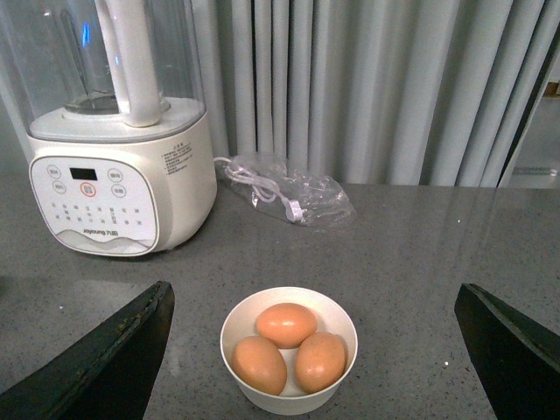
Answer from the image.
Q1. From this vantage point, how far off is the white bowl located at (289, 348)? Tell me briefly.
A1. Depth: 322mm.

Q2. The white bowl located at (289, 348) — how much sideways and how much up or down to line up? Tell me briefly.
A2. Correction is 1mm to the left and 199mm down.

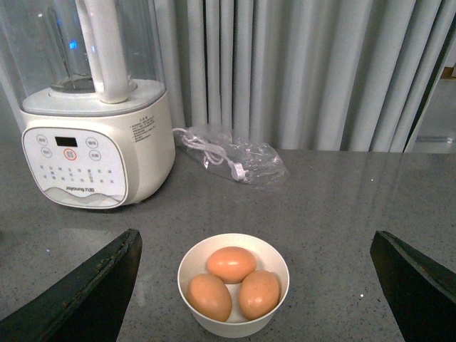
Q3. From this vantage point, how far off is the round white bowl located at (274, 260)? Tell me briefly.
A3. Depth: 324mm.

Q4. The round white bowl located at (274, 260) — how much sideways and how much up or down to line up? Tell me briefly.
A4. Correction is 44mm to the right and 177mm down.

